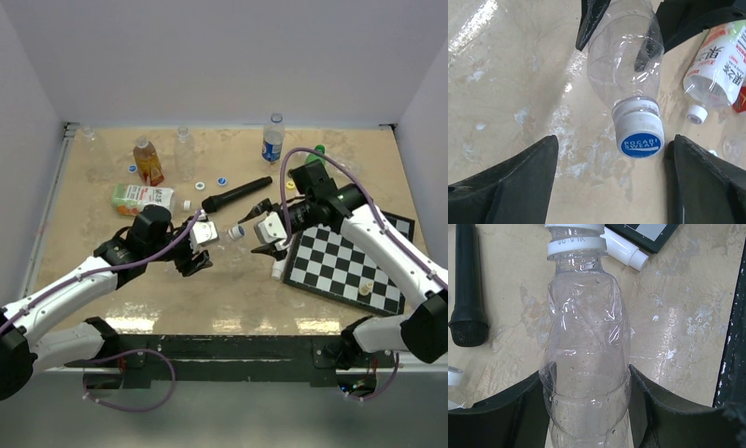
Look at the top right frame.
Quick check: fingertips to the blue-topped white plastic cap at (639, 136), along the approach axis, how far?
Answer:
0.6 centimetres.
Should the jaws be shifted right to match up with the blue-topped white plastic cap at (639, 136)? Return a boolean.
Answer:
True
